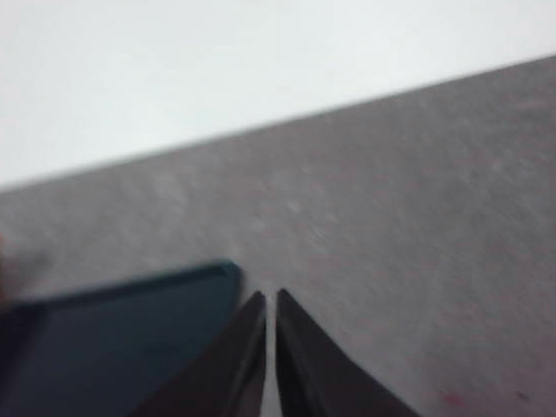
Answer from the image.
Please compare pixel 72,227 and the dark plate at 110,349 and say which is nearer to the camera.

The dark plate at 110,349

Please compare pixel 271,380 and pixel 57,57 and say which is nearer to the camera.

Pixel 271,380

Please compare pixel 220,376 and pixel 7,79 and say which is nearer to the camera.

Pixel 220,376

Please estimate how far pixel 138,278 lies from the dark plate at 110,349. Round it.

Around 0.08 meters

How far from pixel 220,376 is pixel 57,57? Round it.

Around 0.74 meters

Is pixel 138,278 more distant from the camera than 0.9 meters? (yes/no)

No

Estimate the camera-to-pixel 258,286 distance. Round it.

Around 0.40 meters

